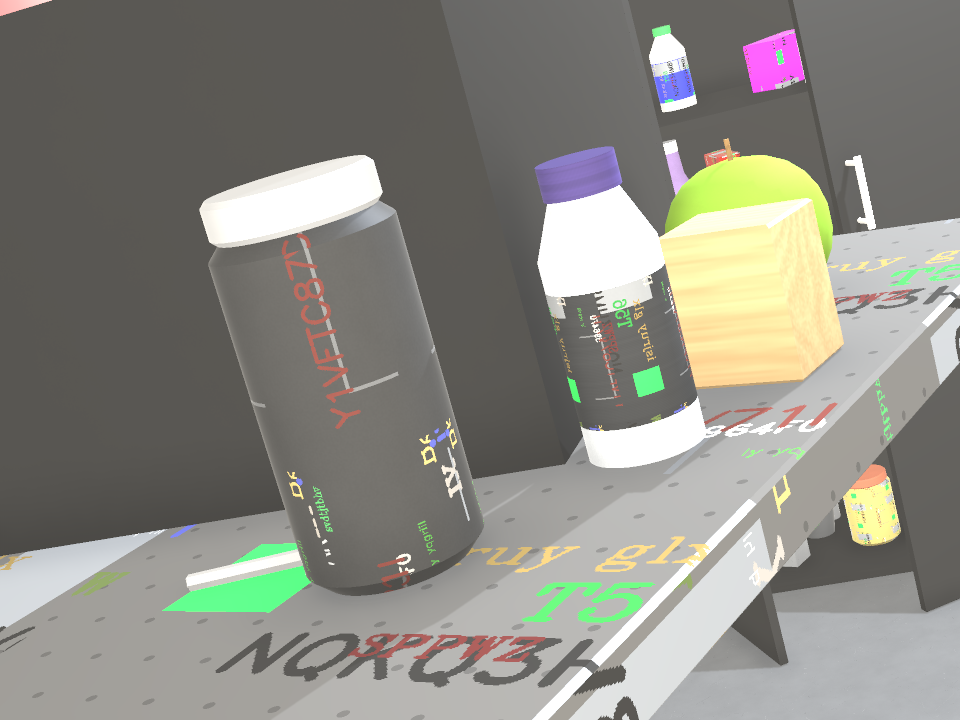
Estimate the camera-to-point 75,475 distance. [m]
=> around 0.674 m
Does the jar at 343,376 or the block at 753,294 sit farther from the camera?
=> the block
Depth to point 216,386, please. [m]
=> around 0.641 m
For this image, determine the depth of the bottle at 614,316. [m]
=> around 0.568 m
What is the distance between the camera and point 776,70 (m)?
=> around 2.505 m
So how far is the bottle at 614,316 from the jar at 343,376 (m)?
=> around 0.115 m
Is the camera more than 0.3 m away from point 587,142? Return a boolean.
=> true
